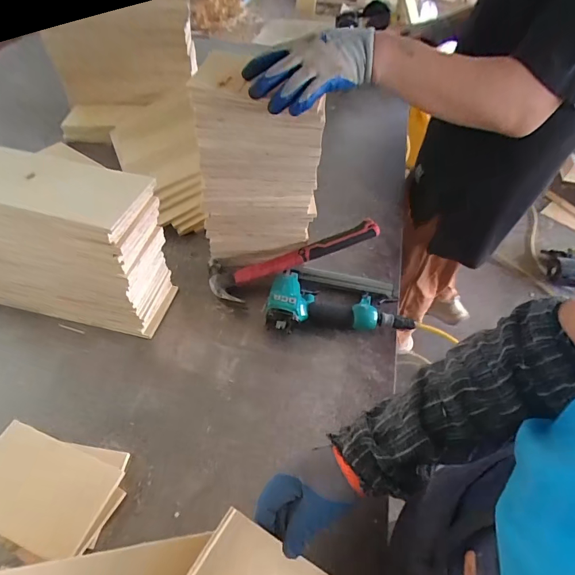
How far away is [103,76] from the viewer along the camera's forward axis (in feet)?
3.963

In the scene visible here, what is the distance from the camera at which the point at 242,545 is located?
39.9cm

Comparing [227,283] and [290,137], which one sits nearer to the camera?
[290,137]

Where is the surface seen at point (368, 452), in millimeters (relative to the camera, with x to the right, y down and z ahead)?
(85, 172, 418)

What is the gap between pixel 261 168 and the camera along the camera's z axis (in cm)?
63.4

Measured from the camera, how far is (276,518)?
43.0cm

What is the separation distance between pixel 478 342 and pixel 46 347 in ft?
2.194

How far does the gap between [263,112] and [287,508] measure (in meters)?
0.500

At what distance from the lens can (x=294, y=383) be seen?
65.4 cm

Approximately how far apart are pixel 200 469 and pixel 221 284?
0.311 m

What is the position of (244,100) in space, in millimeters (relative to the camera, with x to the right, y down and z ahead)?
(-60, -261, 560)

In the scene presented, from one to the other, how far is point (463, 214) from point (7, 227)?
925mm

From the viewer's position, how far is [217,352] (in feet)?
2.219

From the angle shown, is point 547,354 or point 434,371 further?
point 434,371

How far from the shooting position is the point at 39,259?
61.0cm

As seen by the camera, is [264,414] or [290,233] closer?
[264,414]

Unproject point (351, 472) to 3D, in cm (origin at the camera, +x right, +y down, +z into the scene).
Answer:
(6.7, 19.3, 41.9)

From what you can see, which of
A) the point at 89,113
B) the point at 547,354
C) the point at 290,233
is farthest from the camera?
the point at 89,113

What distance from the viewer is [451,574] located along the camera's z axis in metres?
0.400

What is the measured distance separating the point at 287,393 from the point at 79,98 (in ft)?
4.109

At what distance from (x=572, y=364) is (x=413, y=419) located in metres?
0.153

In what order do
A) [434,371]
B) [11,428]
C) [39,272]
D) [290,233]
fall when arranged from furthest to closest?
[290,233] → [39,272] → [11,428] → [434,371]

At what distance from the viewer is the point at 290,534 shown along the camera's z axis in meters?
0.431
